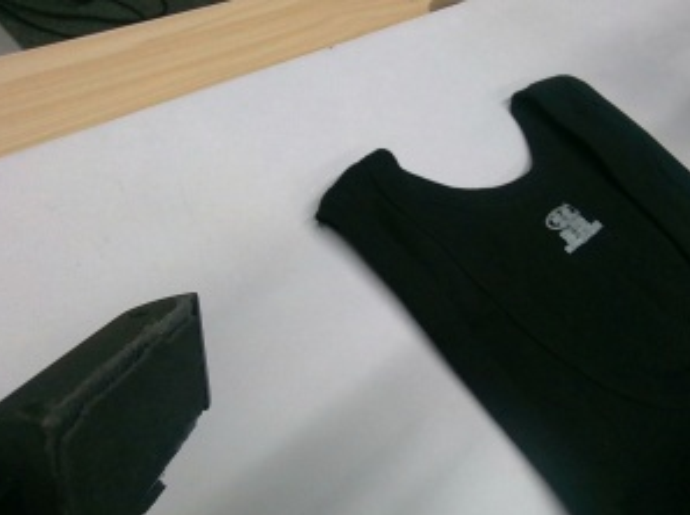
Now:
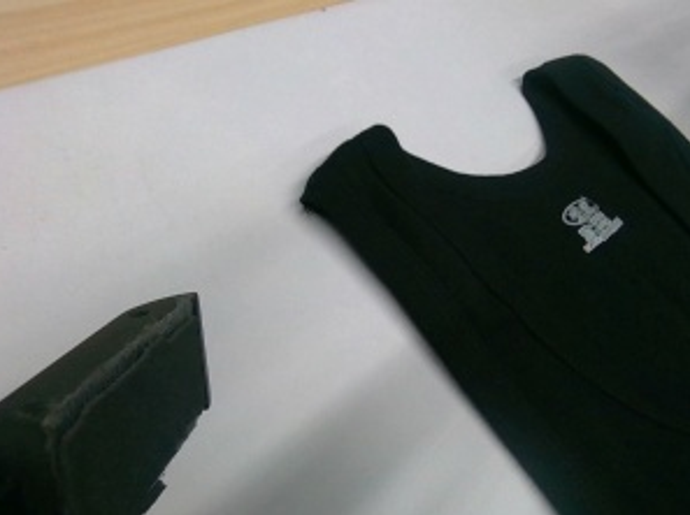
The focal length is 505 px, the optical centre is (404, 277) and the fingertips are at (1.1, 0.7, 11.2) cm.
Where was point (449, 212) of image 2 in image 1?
[444, 222]
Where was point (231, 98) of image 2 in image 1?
[254, 131]
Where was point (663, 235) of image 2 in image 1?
[639, 235]
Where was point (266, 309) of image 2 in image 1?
[289, 310]
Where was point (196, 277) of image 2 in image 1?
[231, 285]
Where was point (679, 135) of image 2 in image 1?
[655, 144]
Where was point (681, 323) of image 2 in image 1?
[654, 313]
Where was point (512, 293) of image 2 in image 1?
[500, 290]
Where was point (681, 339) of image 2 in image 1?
[654, 327]
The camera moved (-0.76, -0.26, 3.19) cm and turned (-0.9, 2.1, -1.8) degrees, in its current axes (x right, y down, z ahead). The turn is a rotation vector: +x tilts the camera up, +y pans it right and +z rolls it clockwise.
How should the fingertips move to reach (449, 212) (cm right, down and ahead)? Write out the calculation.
Match in image 1: (444, 222)
Lens distortion: small
Corrected for the turn = (444, 222) rotated by (0.9, -2.1, 1.8) degrees = (427, 215)
Parallax in x = 427 − 449 = -22 px
Pixels from centre = 427 − 404 = 23 px
Depth = (focal length × move right − pixels from centre × move ahead) ÷ parallax = (505 × (-0.76) − 23 × 3.19) ÷ (-22) = (-383.8 − 73.37) ÷ (-22) = -457.17 ÷ (-22) = 20.8 cm
Right of the camera = (x − centre x) × depth ÷ focal length = (449 − 404) × 20.8 ÷ 505 = 1.9 cm
Down from the camera = (y − centre y) × depth ÷ focal length = (212 − 277) × 20.8 ÷ 505 = -2.7 cm
Offset = (right, down, depth) − fingertips = (1.9, -2.7, 20.8) − (1.1, 0.7, 11.2) = (0.8, -3.4, 9.6) cm
Between the fingers? no
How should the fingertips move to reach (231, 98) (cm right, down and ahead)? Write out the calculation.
Match in image 1: (254, 131)
Lens distortion: small
Corrected for the turn = (254, 131) rotated by (0.9, -2.1, 1.8) degrees = (238, 116)
Parallax in y = 116 − 98 = 18 px
Pixels from centre = 116 − 277 = -161 px
Depth = (focal length × move down − pixels from centre × move ahead) ÷ parallax = (505 × (-0.26) − (-161) × 3.19) ÷ 18 = (-131.3 − (-513.59)) ÷ 18 = 382.29 ÷ 18 = 21.2 cm
Right of the camera = (x − centre x) × depth ÷ focal length = (231 − 404) × 21.2 ÷ 505 = -7.3 cm
Down from the camera = (y − centre y) × depth ÷ focal length = (98 − 277) × 21.2 ÷ 505 = -7.5 cm
Offset = (right, down, depth) − fingertips = (-7.3, -7.5, 21.2) − (1.1, 0.7, 11.2) = (-8.4, -8.2, 10.0) cm
Between the fingers? no
